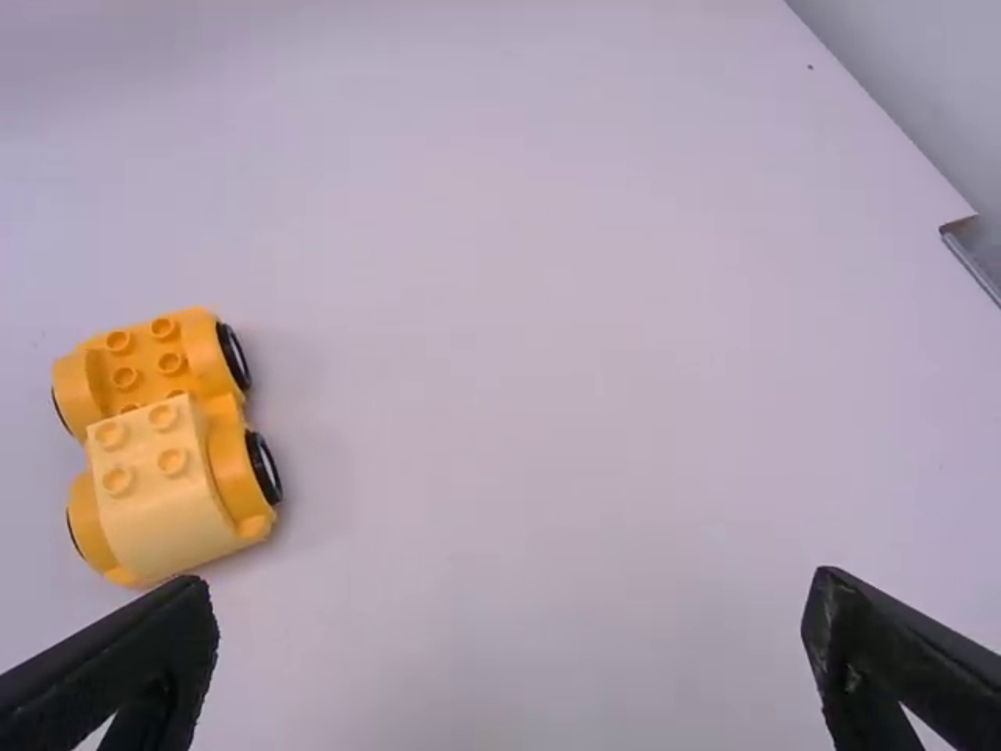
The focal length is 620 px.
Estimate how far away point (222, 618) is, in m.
0.205
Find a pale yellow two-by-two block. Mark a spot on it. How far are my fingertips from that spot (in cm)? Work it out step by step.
Where the fingertips would meet: at (506, 607), depth ~ 9.5 cm
Pale yellow two-by-two block: at (165, 520), depth ~ 18.7 cm
Ahead = object depth - fingertip depth = 18.7 - 9.5 = 9.2 cm
Right of the fingertips ~ -10.4 cm
Down from the fingertips ~ 0.7 cm
Distance = sqrt(ahead**2 + right**2 + down**2) = sqrt(9.2**2 + (-10.4)**2 + 0.7**2) = 13.9 cm
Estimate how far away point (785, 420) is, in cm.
25.3
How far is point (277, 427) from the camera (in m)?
0.237
